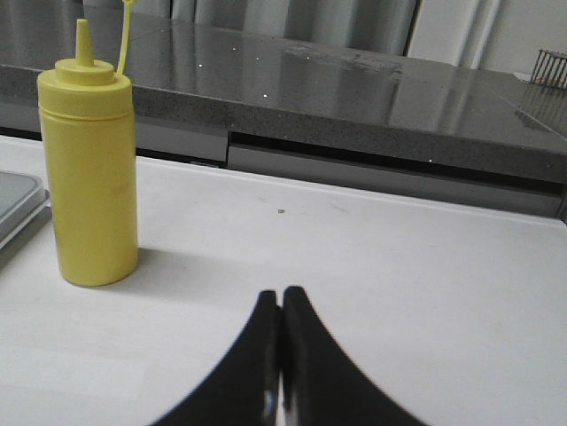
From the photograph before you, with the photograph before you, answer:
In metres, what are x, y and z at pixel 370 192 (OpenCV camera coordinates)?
(0.121, -0.014, 0.586)

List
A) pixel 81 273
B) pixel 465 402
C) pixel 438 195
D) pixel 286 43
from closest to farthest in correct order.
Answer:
1. pixel 465 402
2. pixel 81 273
3. pixel 438 195
4. pixel 286 43

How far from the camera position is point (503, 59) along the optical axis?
1.07m

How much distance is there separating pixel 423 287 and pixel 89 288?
29.6cm

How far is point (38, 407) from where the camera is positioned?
26.1 centimetres

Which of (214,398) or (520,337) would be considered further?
(520,337)

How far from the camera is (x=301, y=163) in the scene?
0.59 m

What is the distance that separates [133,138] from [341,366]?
11.29 inches

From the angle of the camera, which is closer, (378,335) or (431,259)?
(378,335)

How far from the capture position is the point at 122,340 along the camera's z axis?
1.026ft

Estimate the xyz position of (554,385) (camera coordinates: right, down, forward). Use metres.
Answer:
(0.206, 0.138, 0.332)

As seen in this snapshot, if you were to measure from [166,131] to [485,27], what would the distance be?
2.745 feet

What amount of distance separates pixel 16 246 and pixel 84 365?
15.6cm

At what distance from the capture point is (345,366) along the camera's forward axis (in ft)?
0.25

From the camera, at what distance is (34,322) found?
1.034ft

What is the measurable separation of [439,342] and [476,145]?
286 mm

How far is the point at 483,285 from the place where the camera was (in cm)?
43.5

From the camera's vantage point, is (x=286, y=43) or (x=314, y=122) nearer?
(x=314, y=122)

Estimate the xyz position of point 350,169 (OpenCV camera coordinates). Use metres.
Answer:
(0.094, -0.044, 0.587)

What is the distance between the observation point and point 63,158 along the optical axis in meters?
0.30

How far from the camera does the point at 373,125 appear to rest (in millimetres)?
540

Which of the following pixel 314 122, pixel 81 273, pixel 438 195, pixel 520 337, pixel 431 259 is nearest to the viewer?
pixel 81 273

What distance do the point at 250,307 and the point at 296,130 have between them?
26.2 centimetres
